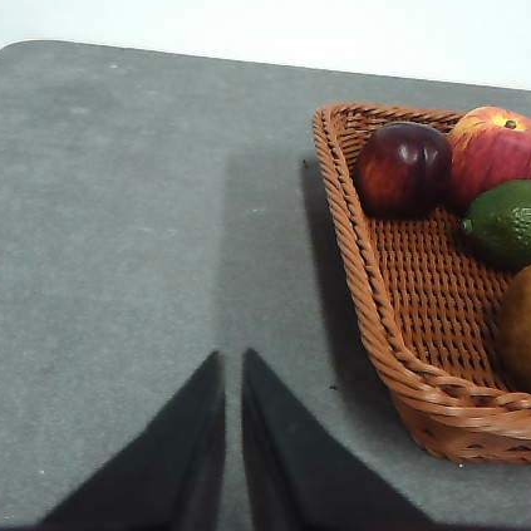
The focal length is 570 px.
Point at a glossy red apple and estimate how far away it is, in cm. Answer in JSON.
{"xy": [402, 167], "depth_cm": 36.1}
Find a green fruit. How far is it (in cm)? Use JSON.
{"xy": [524, 222], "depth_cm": 32.5}
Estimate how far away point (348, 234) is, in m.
0.277
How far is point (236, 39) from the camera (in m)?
0.689
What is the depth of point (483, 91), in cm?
70.2
